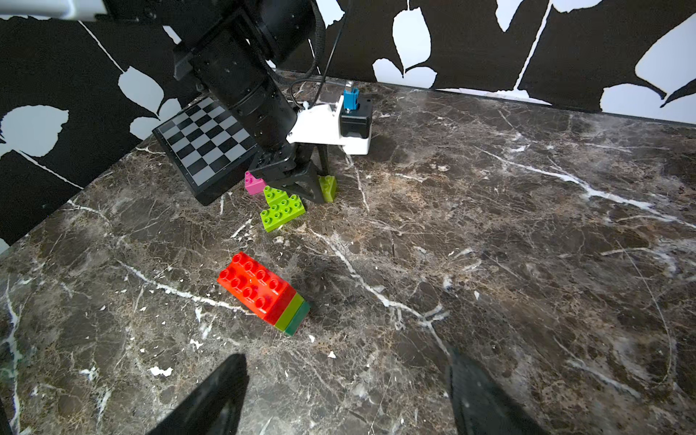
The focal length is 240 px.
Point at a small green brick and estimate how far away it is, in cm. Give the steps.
Position in the image: (284, 212)
Edges: (262, 223), (301, 202)
Size in pixels = √((301 − 262)² + (223 − 202)²) = 44 px
Physical size ≈ 6.4 cm
Depth = focal length × physical size / size in pixels = 240 × 6.4 / 44 = 34.9 cm
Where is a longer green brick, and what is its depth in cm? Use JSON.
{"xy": [301, 314], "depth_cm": 23.5}
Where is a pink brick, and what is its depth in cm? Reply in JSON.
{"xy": [255, 187], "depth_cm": 39.6}
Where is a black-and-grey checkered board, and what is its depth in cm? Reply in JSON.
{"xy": [206, 138], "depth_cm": 47.1}
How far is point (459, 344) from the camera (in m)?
0.239
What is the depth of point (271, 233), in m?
0.356
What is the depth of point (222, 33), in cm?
21.0
